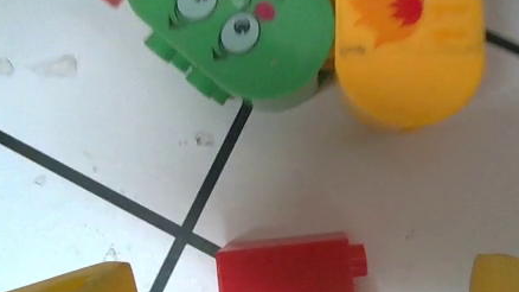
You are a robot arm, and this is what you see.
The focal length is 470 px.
To line up with the gripper, the yellow flame brick located at <407, 12> must be moved to the left in this image.
If the green face brick located at <231, 17> were picked up and set down at the yellow flame brick located at <407, 12>, it would have traveled across the image to the right.
